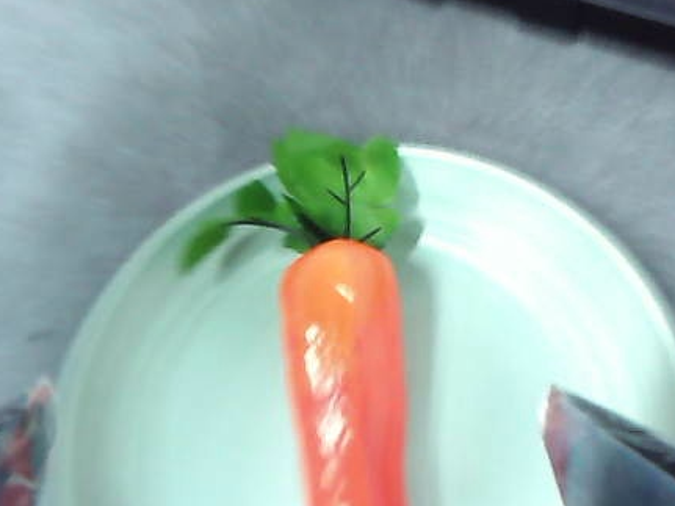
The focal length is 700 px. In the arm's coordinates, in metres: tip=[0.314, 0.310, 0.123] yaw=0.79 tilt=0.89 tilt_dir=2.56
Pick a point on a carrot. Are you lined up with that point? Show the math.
Carrot: at (346, 397)
Where the gripper would land if lowered straight down: (368, 491)
Gap right in the picture ~ -0.004 m
Gap up in the picture ~ 0.025 m
Picture right, in the arm's axes = (cos(yaw), sin(yaw)) = (cos(0.79), sin(0.79)) = (0.704, 0.710)
Picture up, in the arm's axes = (-sin(yaw), cos(yaw)) = (-0.710, 0.704)
Move = gap right * picture right + gap up * picture up = -0.004 * (0.704, 0.710) + 0.025 * (-0.710, 0.704) = (-0.021, 0.015) m
New position = tip + move = (0.314, 0.310) + (-0.021, 0.015) = (0.293, 0.325) m
Distance to move = sqrt((-0.021)**2 + 0.015**2) = 0.026 m
Lined up (within 0.02 m)? 0.026 >= 0.02, so no
